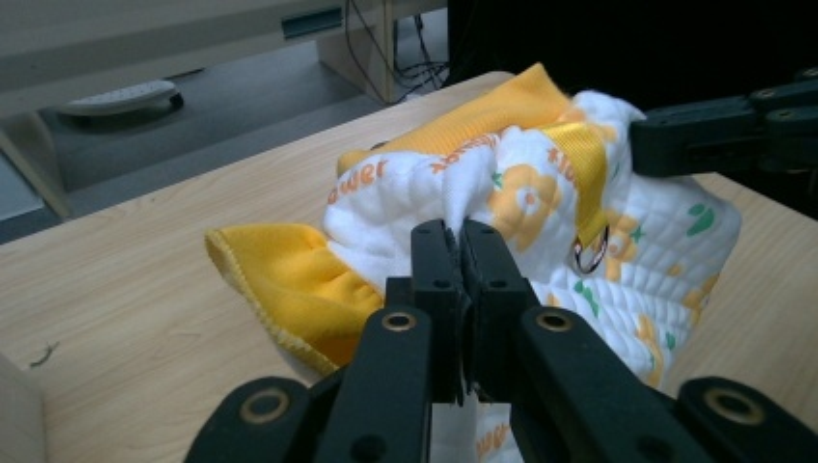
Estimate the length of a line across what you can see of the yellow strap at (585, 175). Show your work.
Physical size ≈ 4.3 cm
Edge pixels: (569, 123), (603, 230)
Size in pixels = √((603 - 569)² + (230 - 123)²) = 112 px
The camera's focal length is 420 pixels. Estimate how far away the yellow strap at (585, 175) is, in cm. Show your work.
Distance = focal length × physical size / size in pixels = 420 × 4.3 / 112 = 16.1 cm
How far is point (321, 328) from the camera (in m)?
0.12
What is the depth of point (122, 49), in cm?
106.5
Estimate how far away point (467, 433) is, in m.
0.10
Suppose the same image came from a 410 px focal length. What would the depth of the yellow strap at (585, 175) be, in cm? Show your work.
Distance = focal length × physical size / size in pixels = 410 × 4.3 / 112 = 15.7 cm
